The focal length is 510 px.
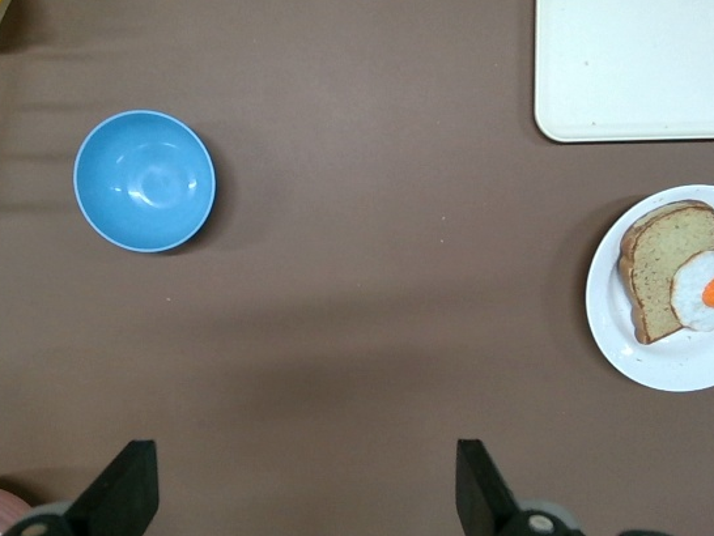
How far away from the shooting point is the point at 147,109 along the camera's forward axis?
1.682 ft

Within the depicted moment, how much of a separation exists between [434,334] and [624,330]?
0.21 m

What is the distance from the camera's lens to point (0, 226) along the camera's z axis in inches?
20.47

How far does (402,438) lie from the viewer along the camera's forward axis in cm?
57.5

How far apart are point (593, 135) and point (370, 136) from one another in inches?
9.28

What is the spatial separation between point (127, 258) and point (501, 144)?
41.6 centimetres

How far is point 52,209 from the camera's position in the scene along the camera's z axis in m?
0.52

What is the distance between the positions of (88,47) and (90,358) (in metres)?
0.33

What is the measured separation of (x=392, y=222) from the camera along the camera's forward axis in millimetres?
543

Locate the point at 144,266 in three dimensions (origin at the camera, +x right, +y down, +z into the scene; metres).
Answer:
(-0.228, -0.002, 0.534)

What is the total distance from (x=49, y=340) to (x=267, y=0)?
0.43 meters

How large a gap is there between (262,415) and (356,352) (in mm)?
126

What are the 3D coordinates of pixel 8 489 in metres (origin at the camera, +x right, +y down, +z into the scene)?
(-0.394, 0.251, 0.558)

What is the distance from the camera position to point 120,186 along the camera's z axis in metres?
0.51

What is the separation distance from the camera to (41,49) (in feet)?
1.64

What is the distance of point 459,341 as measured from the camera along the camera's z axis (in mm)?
564

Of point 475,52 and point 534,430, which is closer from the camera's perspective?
point 475,52

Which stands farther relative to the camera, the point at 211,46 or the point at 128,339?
the point at 128,339

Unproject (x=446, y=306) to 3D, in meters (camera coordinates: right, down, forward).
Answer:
(0.097, 0.042, 0.558)

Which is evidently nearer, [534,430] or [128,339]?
[128,339]

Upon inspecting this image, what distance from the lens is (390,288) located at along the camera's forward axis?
1.809ft
